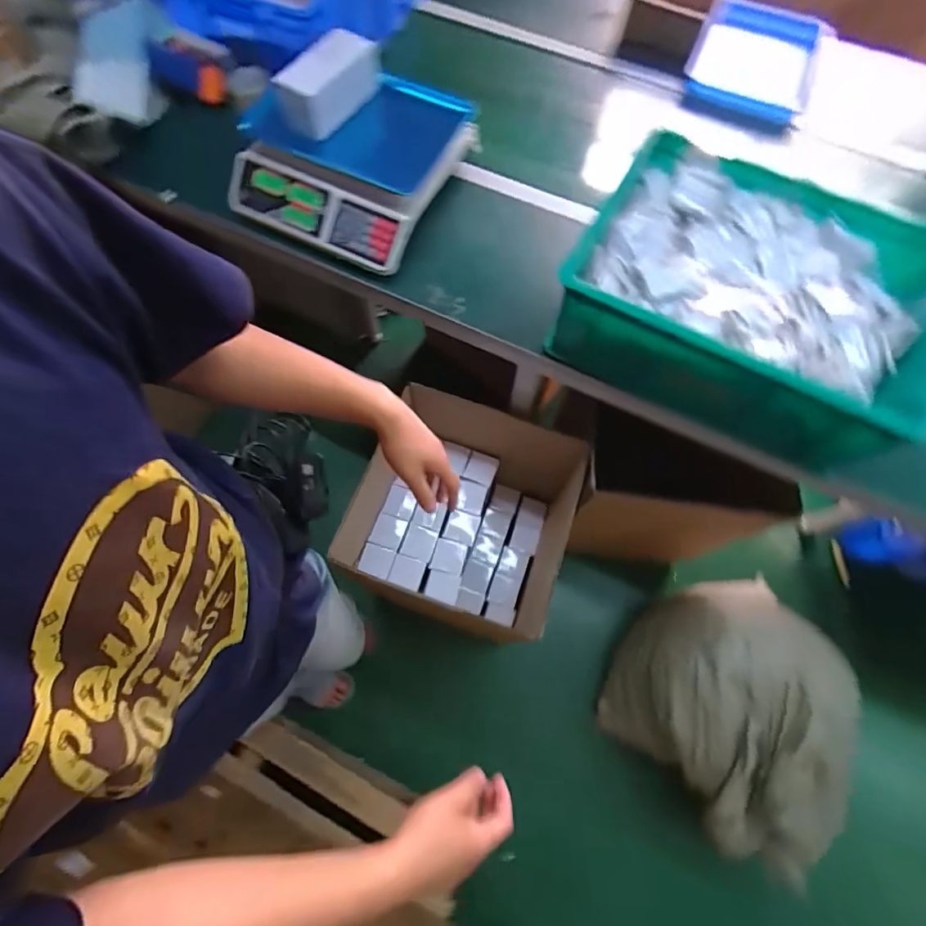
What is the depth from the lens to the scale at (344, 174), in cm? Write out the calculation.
Edges: (244, 112), (435, 196)
Actual size parallel to the image plane ≈ 37.3 cm
Size in pixels = √((435 - 244)² + (196 - 112)²) = 209 px
Focal length ≈ 480 px
Distance from the camera = focal length × actual size / size in pixels = 480 × 37.3 / 209 = 85.7 cm
